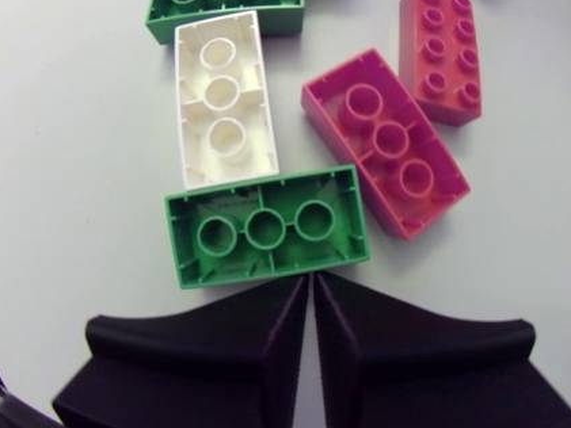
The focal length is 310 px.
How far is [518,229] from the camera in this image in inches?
4.60

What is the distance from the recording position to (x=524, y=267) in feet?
0.384

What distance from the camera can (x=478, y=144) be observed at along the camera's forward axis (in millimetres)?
117

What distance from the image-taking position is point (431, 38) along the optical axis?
0.095m

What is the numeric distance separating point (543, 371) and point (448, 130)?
0.516 feet

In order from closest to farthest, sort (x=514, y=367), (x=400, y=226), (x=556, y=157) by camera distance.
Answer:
1. (x=514, y=367)
2. (x=400, y=226)
3. (x=556, y=157)

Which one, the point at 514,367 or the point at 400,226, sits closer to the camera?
the point at 514,367

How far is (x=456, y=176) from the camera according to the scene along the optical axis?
0.310 ft

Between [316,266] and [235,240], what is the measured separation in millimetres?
30

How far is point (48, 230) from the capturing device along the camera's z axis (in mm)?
119

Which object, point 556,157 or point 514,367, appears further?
point 556,157

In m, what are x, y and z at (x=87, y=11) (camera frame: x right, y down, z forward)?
(-0.114, -0.109, 0.118)

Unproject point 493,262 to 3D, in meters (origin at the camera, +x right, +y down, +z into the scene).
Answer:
(0.094, 0.024, 0.117)

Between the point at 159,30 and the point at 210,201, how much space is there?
74 millimetres

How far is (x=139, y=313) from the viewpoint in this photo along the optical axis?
119 mm

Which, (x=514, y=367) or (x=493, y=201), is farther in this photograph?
(x=493, y=201)

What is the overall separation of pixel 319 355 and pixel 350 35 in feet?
0.444

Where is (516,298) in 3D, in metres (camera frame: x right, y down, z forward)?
(0.113, 0.044, 0.117)

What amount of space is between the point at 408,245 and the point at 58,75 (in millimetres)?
191

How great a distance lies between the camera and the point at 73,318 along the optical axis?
0.119 meters

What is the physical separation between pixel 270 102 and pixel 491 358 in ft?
0.369

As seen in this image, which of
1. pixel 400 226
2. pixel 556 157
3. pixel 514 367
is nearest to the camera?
pixel 514 367

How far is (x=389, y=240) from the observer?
11.8 cm
